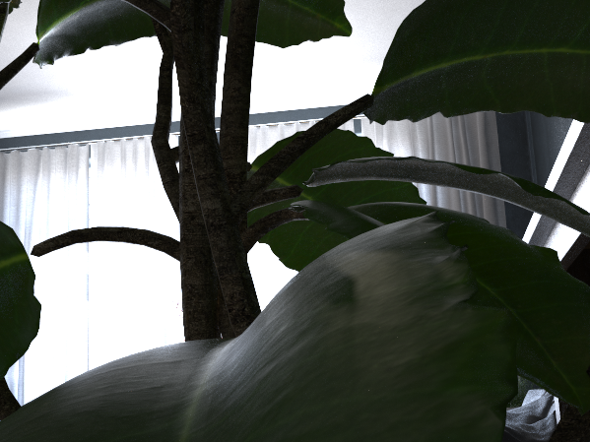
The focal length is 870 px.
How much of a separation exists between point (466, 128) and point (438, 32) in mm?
5786

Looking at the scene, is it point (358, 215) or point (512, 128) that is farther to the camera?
point (512, 128)

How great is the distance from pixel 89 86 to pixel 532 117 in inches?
119

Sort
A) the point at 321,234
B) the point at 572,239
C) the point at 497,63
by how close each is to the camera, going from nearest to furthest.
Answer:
the point at 497,63
the point at 321,234
the point at 572,239

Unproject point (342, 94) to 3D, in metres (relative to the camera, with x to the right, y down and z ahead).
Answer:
(0.34, -0.92, 6.33)

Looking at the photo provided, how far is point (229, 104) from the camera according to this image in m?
0.45

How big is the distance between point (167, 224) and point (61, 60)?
135 centimetres

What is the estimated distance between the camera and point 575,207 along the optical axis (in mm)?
349

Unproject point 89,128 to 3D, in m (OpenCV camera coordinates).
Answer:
(-1.56, -0.70, 6.69)

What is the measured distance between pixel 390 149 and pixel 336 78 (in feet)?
2.03

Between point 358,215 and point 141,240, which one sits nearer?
point 358,215

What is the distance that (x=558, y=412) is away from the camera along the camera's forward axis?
2.33 meters

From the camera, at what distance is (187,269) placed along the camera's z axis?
0.39 m

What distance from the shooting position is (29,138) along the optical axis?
6.77 m

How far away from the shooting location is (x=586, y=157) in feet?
5.13

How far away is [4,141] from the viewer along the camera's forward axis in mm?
6802

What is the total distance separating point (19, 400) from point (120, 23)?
19.5 feet

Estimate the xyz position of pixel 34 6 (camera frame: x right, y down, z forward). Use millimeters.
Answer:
(-1433, -1185, 4855)

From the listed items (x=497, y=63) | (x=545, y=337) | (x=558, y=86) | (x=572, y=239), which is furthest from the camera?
(x=572, y=239)

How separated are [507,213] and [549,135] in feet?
3.37

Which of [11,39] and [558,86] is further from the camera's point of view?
[11,39]

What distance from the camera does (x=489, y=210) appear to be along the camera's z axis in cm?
583

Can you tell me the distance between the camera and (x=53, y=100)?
6237 mm
